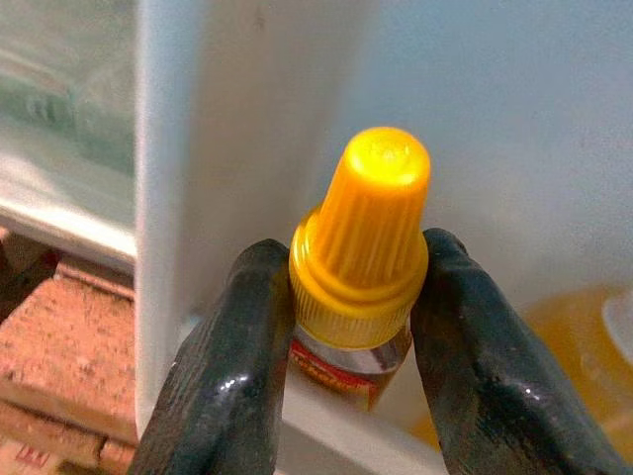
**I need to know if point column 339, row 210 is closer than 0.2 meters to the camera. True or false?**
true

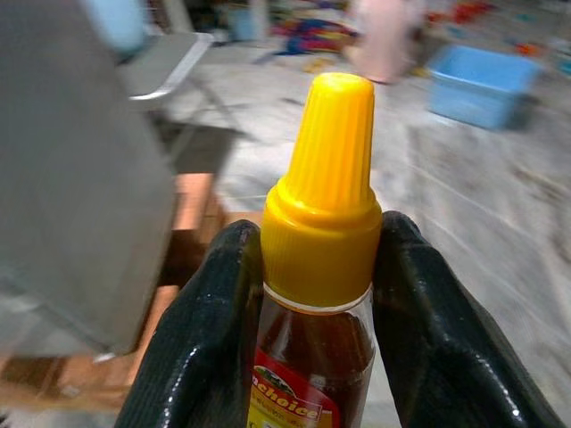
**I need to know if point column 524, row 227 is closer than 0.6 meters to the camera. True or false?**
false

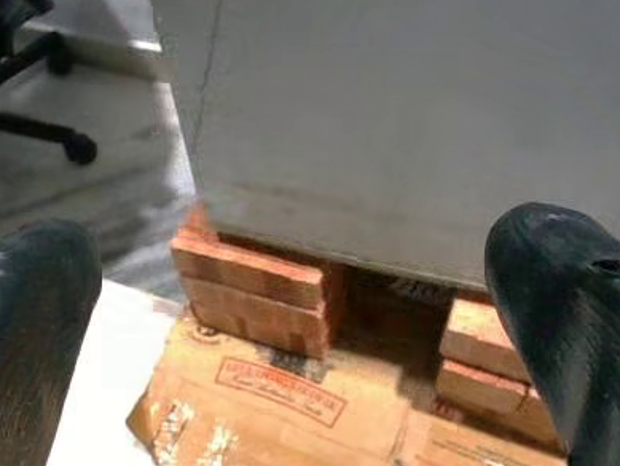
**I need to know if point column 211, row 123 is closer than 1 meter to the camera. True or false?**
true

